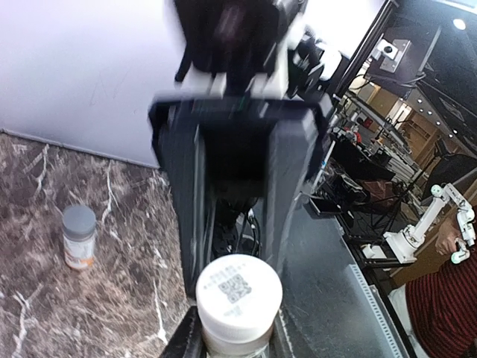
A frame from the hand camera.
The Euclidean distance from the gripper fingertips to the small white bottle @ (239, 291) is 3cm.
